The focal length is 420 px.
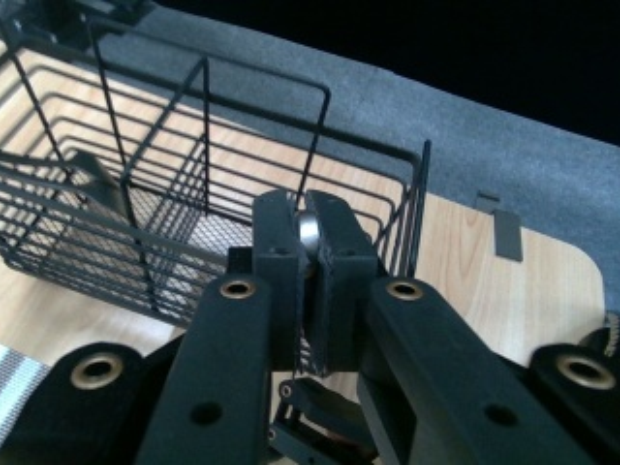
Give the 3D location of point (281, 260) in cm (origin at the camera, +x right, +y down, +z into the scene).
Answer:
(-0.6, 0.6, 8.5)

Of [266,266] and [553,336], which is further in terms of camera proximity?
[553,336]

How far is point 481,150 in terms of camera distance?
4.591ft

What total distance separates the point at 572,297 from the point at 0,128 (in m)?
0.460

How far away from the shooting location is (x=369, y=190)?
349mm

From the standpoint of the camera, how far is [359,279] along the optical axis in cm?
8.8

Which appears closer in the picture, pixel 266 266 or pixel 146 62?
pixel 266 266

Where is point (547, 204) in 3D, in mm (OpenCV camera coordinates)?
(705, -84, 1326)

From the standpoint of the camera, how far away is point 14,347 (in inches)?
9.21

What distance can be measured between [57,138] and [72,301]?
146 millimetres

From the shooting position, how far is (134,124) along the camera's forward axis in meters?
0.344

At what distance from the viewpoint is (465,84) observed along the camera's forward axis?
1.082 metres

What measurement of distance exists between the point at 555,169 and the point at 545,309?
1277 millimetres

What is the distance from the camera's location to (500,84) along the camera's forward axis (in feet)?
3.448

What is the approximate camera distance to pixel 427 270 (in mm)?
317

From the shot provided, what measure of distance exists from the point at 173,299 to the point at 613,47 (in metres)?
1.049

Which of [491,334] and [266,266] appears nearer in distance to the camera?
[266,266]
